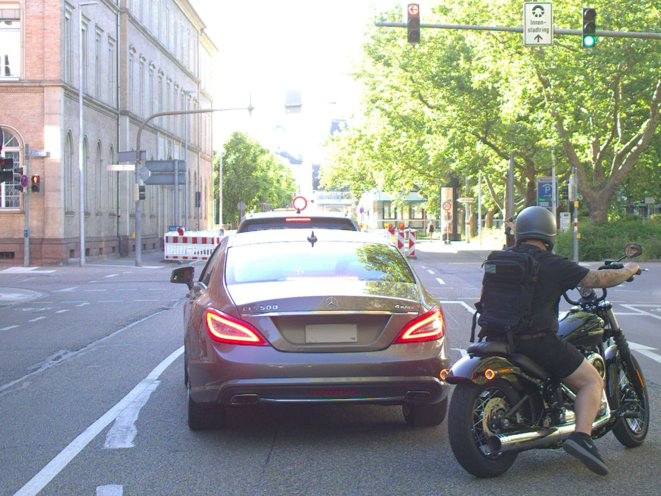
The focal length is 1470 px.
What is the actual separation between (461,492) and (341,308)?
1.85 metres

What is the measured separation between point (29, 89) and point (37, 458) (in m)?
40.2

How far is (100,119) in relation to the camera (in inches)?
2106

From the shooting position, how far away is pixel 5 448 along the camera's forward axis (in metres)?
10.1

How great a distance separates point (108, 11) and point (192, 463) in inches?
1871

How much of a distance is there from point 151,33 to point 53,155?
17.3 meters

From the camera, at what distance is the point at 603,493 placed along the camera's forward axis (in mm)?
8324

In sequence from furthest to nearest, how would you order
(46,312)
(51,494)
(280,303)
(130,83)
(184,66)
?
(184,66), (130,83), (46,312), (280,303), (51,494)

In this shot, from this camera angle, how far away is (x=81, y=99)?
49.8 m

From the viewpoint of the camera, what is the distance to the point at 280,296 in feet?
32.1

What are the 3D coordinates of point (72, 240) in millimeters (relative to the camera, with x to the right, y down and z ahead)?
(-8448, -229, 48401)

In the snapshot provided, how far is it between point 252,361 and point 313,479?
3.80 feet

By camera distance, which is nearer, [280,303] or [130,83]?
[280,303]

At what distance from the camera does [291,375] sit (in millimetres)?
9564

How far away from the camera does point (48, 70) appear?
48.4 metres

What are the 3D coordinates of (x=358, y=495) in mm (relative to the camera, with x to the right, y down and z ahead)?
(154, 1357, 8152)

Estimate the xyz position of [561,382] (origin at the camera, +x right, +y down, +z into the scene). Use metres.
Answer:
(1.38, 0.80, 8.83)

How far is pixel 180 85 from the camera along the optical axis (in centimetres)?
7488

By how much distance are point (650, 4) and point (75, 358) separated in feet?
122

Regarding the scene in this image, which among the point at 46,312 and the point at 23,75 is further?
the point at 23,75

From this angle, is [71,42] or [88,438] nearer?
[88,438]

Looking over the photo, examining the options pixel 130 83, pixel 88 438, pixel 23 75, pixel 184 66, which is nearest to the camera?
pixel 88 438

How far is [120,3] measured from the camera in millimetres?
57835
